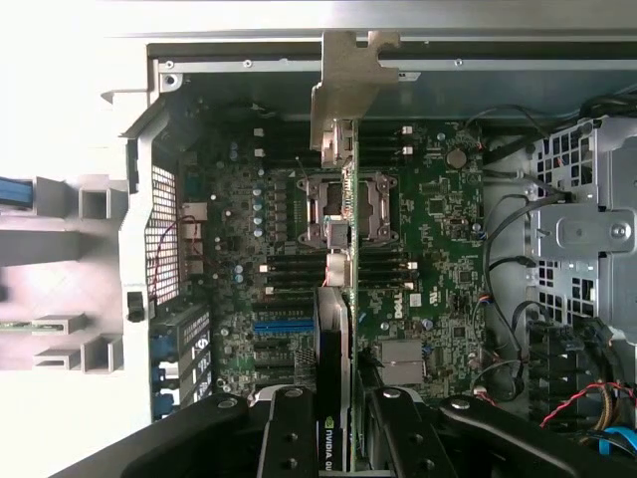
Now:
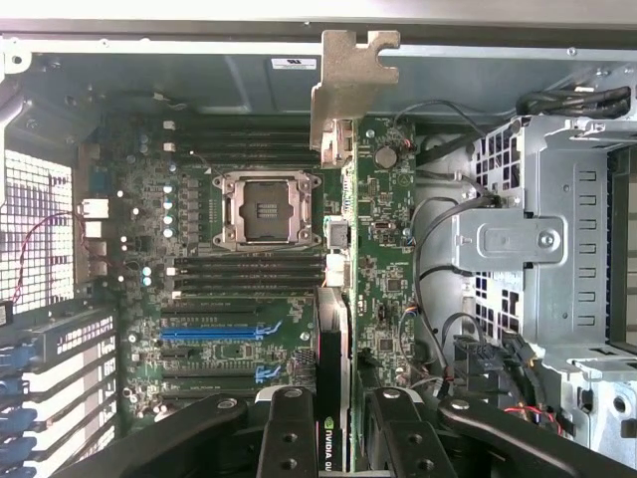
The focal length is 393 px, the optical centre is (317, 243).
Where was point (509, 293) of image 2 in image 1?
[581, 280]
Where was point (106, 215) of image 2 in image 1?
[205, 217]
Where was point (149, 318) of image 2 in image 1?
[240, 312]
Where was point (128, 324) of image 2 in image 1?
[220, 319]
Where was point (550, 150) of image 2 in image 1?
[622, 150]
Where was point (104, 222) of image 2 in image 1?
[202, 224]
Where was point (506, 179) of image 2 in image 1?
[574, 177]
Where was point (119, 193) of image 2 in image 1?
[213, 197]
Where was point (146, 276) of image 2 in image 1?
[238, 273]
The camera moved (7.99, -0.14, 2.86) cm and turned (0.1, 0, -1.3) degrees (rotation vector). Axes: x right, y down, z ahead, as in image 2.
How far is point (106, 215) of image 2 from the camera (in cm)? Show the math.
In image 1: (205, 217)
Lens distortion: small
Without the rotation = (205, 217) rotated by (-0.1, 0, 1.3) degrees = (206, 215)
Parallax in x = 206 - 106 = 100 px
Pixels from centre = 206 - 317 = -111 px
Depth = (focal length × move right - pixels from centre × move ahead) / parallax = (393 × 7.99 - (-111) × 2.86) / 100 = (3140.07 - (-317.46)) / 100 = 3457.53 / 100 = 34.6 cm
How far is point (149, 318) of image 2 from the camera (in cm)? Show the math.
In image 1: (240, 312)
Lens distortion: small
Without the rotation = (240, 312) rotated by (-0.1, 0, 1.3) degrees = (238, 311)
Parallax in x = 238 - 149 = 89 px
Pixels from centre = 238 - 317 = -79 px
Depth = (focal length × move right - pixels from centre × move ahead) / parallax = (393 × 7.99 - (-79) × 2.86) / 89 = (3140.07 - (-225.94)) / 89 = 3366.01 / 89 = 37.8 cm
